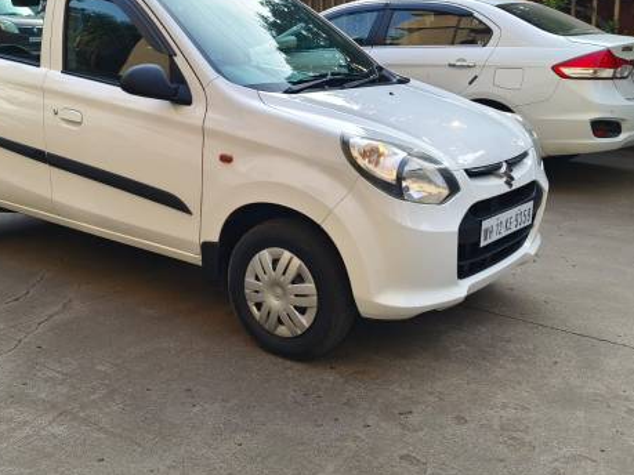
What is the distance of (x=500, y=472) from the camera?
2.82 metres

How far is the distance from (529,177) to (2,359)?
262 cm

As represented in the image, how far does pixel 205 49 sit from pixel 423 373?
185 centimetres

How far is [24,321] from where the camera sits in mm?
4005

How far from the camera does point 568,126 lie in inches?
259

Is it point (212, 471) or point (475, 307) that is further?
point (475, 307)

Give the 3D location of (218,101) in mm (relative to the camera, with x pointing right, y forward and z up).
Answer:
(-455, 3653, 631)

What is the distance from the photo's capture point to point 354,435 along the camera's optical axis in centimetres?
303

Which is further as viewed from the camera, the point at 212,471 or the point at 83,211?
the point at 83,211

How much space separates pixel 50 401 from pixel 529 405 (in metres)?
1.93

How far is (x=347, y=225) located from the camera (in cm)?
330

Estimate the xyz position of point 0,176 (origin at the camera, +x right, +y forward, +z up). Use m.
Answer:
(-1.87, 4.61, 0.36)

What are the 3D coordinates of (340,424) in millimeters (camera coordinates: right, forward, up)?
(87, 3100, -712)

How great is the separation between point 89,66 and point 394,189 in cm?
193

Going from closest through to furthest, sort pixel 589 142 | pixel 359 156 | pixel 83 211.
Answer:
1. pixel 359 156
2. pixel 83 211
3. pixel 589 142

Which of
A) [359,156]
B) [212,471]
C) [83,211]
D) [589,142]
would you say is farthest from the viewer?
[589,142]

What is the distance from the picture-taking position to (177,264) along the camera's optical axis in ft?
16.2

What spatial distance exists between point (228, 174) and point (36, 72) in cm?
153

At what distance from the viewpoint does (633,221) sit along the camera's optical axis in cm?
604

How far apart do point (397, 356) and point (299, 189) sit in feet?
3.00

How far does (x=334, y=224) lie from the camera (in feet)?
10.9

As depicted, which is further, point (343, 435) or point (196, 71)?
point (196, 71)

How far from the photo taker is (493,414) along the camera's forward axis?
3201 millimetres
